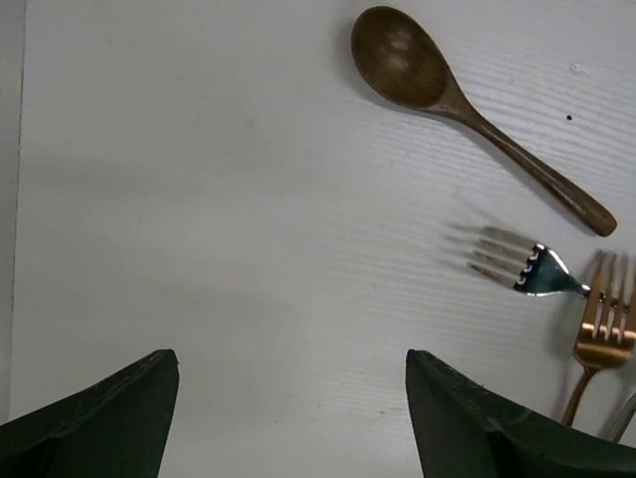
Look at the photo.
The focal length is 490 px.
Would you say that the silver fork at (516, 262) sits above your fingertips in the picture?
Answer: Yes.
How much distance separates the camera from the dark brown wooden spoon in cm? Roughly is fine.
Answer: ~20 centimetres.
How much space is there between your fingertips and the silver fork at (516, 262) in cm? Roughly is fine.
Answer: ~16 centimetres.
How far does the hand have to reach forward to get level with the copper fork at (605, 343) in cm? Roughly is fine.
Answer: ~6 centimetres.
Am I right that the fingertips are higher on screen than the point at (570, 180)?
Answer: No.
